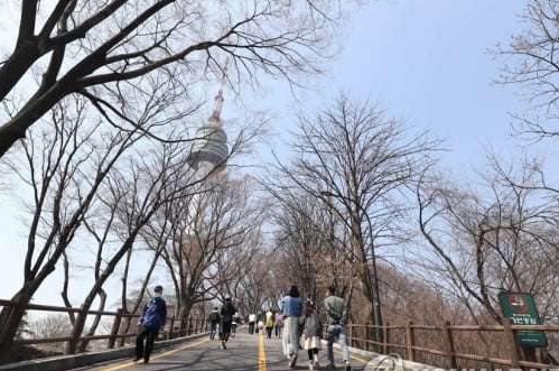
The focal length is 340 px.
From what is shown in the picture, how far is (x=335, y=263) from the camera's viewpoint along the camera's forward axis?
55.6 feet

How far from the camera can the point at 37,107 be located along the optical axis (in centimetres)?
543

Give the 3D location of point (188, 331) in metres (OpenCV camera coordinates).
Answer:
(-6.02, 9.66, 22.57)

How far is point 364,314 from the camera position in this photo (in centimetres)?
1555

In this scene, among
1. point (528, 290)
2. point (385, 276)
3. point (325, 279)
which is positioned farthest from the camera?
point (385, 276)

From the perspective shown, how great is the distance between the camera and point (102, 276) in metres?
13.9

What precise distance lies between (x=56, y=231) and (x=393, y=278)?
22.2 m

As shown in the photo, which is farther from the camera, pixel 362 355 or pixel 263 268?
pixel 263 268

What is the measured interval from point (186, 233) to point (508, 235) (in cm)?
1859

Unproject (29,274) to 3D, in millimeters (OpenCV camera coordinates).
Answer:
(-9164, 3260, 12333)

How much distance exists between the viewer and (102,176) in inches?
517

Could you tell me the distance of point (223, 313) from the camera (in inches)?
513

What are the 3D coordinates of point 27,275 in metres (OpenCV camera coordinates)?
(-9.24, 3.30, 12.32)

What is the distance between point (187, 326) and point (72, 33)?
779 inches

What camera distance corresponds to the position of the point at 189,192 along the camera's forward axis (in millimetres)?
17221

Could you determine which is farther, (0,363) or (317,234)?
(317,234)

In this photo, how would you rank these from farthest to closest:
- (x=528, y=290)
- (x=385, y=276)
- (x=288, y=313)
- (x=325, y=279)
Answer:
(x=385, y=276) > (x=325, y=279) > (x=528, y=290) > (x=288, y=313)

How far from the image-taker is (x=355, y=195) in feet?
54.0

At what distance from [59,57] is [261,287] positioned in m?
49.4

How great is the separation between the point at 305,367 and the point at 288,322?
1203mm

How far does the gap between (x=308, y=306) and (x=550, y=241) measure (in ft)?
30.4

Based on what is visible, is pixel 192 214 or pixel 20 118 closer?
pixel 20 118

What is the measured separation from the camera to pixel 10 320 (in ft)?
17.8
